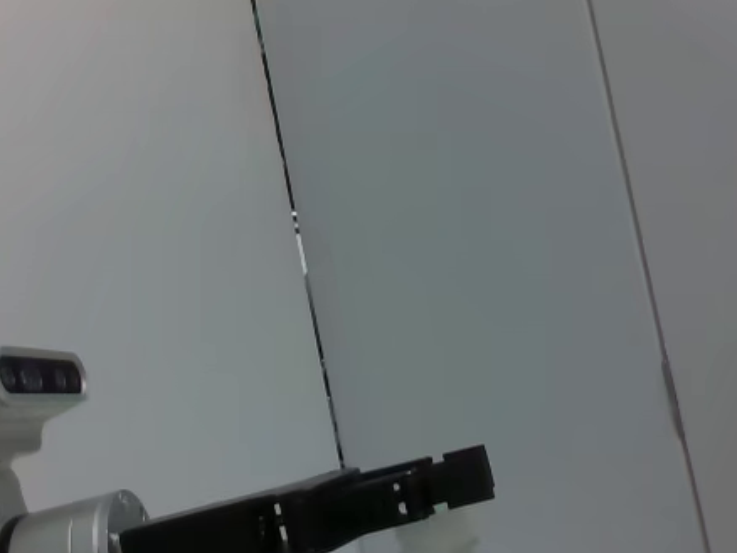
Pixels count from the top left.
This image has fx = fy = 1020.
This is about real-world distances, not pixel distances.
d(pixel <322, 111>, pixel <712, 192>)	42.3cm
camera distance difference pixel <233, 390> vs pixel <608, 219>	25.4cm
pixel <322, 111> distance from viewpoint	92.6cm
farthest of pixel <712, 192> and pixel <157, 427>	pixel <157, 427>
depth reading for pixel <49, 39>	88.6cm
